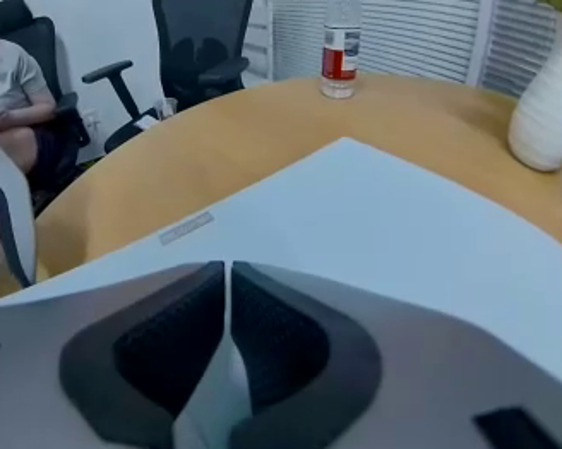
Query: From the camera, how far is the spot at (143,93) (centimeters)?
Result: 123.4
Query: Note to self: check how much farther the spot at (91,7) is from the camera than the spot at (160,168). (in centimeters)
Result: 46.2
Query: The spot at (192,110) and the spot at (185,141): which of them is farther from the lens?
Result: spot at (192,110)
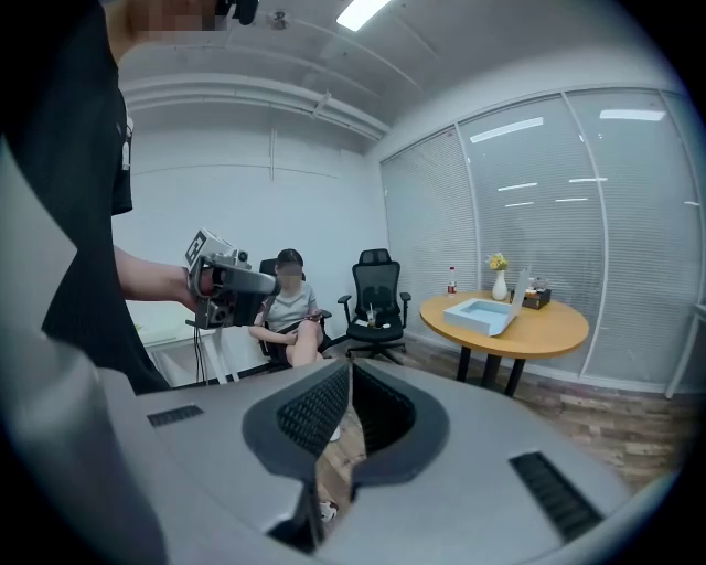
Query: From the camera, how far is the spot at (418,189) (centimeters)?
Result: 167.6
Query: Note to self: check how much farther the spot at (318,126) is from the camera than the spot at (462,141). (in centimeters)
Result: 58.6
Query: The spot at (348,236) and the spot at (212,345): which of them is farther from the lens?
Result: spot at (348,236)
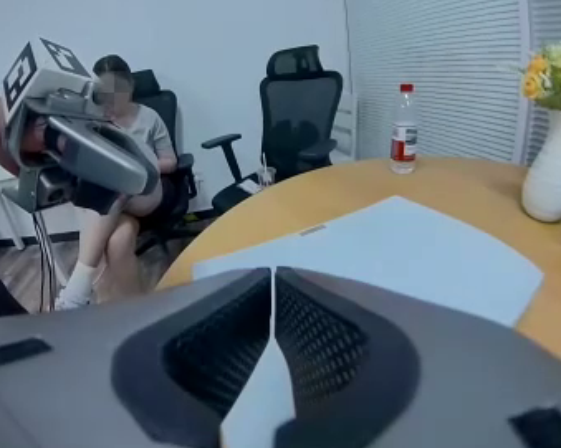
Query: From the camera, how far is the spot at (465,189) (centimeters)?
Result: 49.6
Query: Note to self: check how much farther the spot at (245,40) is from the camera than the spot at (311,81). (in centimeters)
Result: 18.0
Query: The spot at (454,90) and the spot at (278,197): which of them is farther from the lens?
Result: spot at (454,90)
